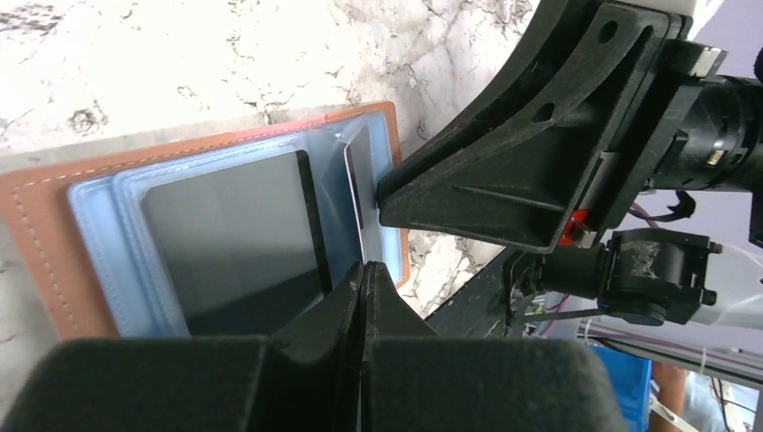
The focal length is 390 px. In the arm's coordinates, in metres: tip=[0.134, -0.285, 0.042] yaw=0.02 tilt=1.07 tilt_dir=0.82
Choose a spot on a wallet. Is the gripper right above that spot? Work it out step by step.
Wallet: at (36, 251)
Spot straight below the gripper: (308, 254)
Gap right in the picture ~ -0.088 m
Gap up in the picture ~ 0.020 m
Picture right, in the arm's axes = (cos(yaw), sin(yaw)) = (cos(0.02), sin(0.02)) = (1.000, 0.020)
Picture up, in the arm's axes = (-sin(yaw), cos(yaw)) = (-0.020, 1.000)
Move = gap right * picture right + gap up * picture up = -0.088 * (1.000, 0.020) + 0.020 * (-0.020, 1.000) = (-0.088, 0.018) m
Goal = tip + move = (0.134, -0.285) + (-0.088, 0.018) = (0.046, -0.267) m
Distance to move = sqrt((-0.088)**2 + 0.018**2) = 0.090 m
Lined up (within 0.02 m)? 0.090 >= 0.02, so no
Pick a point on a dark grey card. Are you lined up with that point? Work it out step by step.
Dark grey card: at (234, 244)
Spot straight below the gripper: (308, 254)
Gap right in the picture ~ -0.034 m
Gap up in the picture ~ 0.012 m
Picture right, in the arm's axes = (cos(yaw), sin(yaw)) = (cos(0.02), sin(0.02)) = (1.000, 0.020)
Picture up, in the arm's axes = (-sin(yaw), cos(yaw)) = (-0.020, 1.000)
Move = gap right * picture right + gap up * picture up = -0.034 * (1.000, 0.020) + 0.012 * (-0.020, 1.000) = (-0.034, 0.011) m
Goal = tip + move = (0.134, -0.285) + (-0.034, 0.011) = (0.100, -0.274) m
Distance to move = sqrt((-0.034)**2 + 0.011**2) = 0.036 m
Lined up (within 0.02 m)? 0.036 >= 0.02, so no
